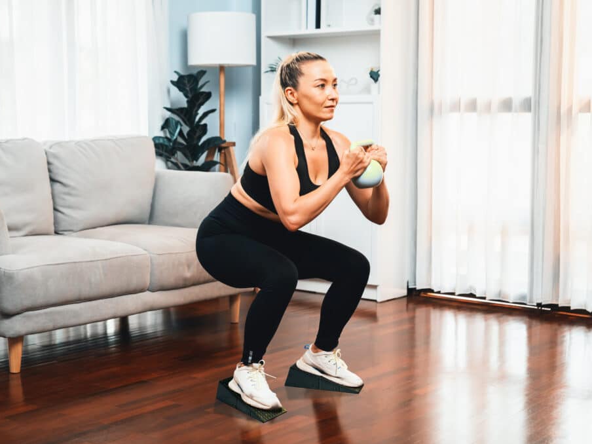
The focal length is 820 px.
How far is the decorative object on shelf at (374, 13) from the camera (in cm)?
449.2
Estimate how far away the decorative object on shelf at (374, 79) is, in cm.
438.3
